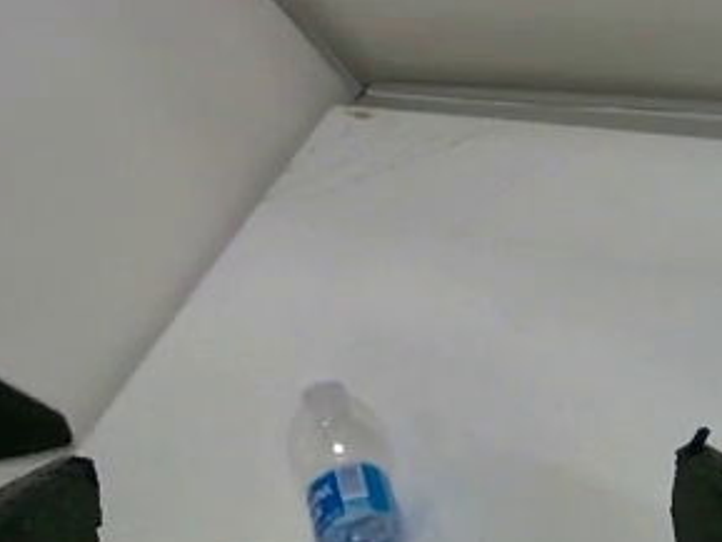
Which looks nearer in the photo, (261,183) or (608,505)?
(608,505)

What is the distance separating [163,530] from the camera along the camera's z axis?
775mm

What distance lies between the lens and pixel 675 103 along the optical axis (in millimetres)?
771

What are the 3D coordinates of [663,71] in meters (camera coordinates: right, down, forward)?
(0.234, -0.154, 0.763)

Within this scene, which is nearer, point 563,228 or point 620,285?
point 620,285

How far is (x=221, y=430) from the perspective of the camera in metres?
0.813

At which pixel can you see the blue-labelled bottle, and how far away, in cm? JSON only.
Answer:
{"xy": [351, 490], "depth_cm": 61.1}

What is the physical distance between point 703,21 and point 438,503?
15.12 inches

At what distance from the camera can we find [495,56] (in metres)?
0.886

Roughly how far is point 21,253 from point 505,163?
0.430 m

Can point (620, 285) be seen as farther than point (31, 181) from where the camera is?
No

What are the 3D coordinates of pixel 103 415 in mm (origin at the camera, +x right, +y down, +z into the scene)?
(-237, 135, 920)

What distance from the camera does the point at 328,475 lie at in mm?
627

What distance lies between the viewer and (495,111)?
88.5 cm

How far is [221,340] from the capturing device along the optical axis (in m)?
0.893

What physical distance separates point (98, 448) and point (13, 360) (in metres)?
0.107

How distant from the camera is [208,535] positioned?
743 millimetres

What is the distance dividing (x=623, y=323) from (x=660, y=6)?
237mm
